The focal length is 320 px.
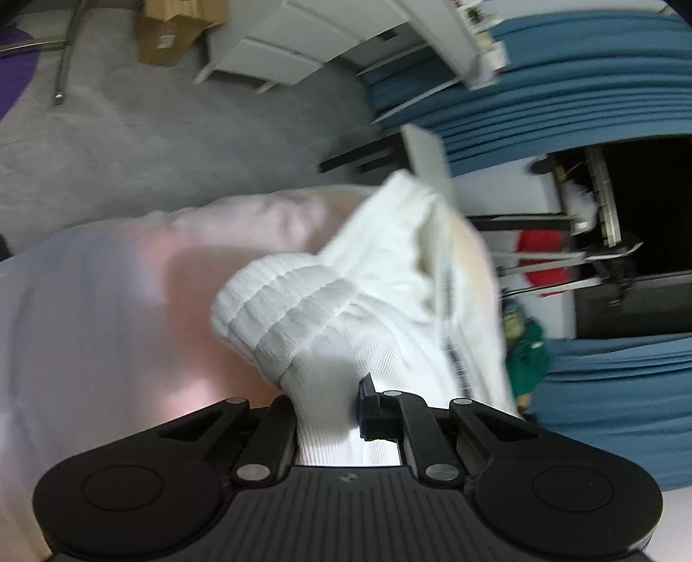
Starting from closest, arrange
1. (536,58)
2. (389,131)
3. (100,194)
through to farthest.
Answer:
1. (100,194)
2. (536,58)
3. (389,131)

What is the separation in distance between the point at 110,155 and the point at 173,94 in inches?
12.29

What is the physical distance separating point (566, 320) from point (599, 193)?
0.967m

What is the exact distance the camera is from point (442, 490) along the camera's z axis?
0.055 m

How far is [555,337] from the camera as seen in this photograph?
1677 mm

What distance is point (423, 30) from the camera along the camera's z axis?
78.8 centimetres

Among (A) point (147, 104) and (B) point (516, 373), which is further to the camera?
(B) point (516, 373)

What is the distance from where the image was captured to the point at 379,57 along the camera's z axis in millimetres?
1518

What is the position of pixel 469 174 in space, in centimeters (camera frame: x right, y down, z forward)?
(69.6, -72.0, 169.6)

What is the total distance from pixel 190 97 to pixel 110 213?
48.0 cm

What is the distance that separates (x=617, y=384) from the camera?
1413 mm

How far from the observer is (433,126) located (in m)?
1.626

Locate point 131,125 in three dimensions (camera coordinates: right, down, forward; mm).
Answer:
(-610, -481, 653)

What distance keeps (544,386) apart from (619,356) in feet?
1.751

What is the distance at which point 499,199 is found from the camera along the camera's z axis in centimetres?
164.5

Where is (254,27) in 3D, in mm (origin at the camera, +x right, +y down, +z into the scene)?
(-260, -736, 621)

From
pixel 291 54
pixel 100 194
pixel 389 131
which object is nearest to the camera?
pixel 100 194

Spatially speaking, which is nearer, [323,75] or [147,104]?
[147,104]

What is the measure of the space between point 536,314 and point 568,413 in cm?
73.5

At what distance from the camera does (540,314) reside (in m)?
1.687

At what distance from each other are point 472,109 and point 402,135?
30.19 inches

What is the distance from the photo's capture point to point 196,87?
0.822 m

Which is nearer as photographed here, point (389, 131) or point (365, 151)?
point (365, 151)
